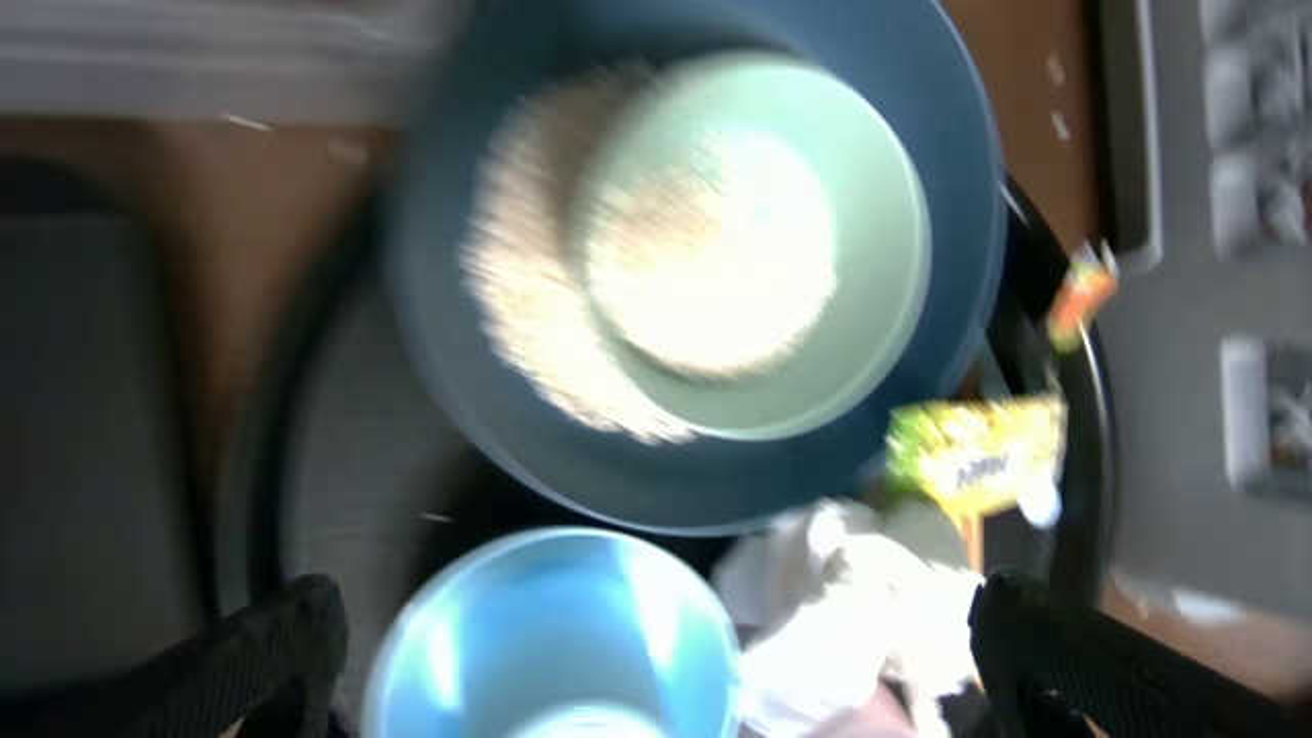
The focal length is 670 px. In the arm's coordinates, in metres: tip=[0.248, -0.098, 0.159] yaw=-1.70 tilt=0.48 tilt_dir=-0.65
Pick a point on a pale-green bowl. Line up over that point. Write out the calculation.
Pale-green bowl: at (730, 93)
Where the gripper would land: (557, 448)
Offset right in the picture ≈ 0.052 m
Offset up in the picture ≈ 0.118 m
Picture right, in the arm's axes = (cos(yaw), sin(yaw)) = (cos(-1.70), sin(-1.70)) = (-0.129, -0.992)
Picture up, in the arm's axes = (-sin(yaw), cos(yaw)) = (0.992, -0.129)
Move = offset right × picture right + offset up × picture up = 0.052 × (-0.129, -0.992) + 0.118 × (0.992, -0.129) = (0.110, -0.067) m
New position = tip + move = (0.248, -0.098) + (0.110, -0.067) = (0.358, -0.165) m
Length of the move = √(0.110² + (-0.067)²) = 0.129 m
Lined up before the move (within 0.02 m)? 0.129 ≥ 0.02, so no
